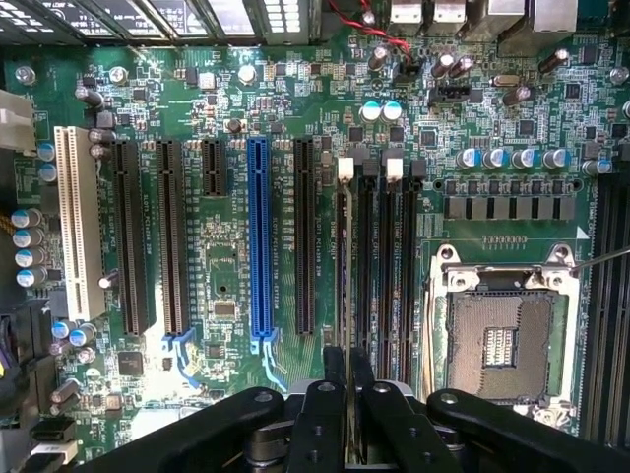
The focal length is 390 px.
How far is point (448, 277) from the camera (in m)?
0.18
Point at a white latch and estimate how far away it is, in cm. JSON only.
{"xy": [346, 168], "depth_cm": 16.3}
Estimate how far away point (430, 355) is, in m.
0.19
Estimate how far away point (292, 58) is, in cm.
17.5
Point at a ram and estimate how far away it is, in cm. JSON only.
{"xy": [341, 286], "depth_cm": 18.6}
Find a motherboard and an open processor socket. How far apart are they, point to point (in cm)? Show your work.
Motherboard: pixel (226, 297), depth ~ 18.8 cm
Open processor socket: pixel (502, 339), depth ~ 19.0 cm
Gap across the image ~ 13.7 cm
Depth gap = 19.0 - 18.8 = 0.2 cm
Total distance = sqrt(gap across the image**2 + depth gap**2) = sqrt(13.7**2 + 0.2**2) = 13.7 cm
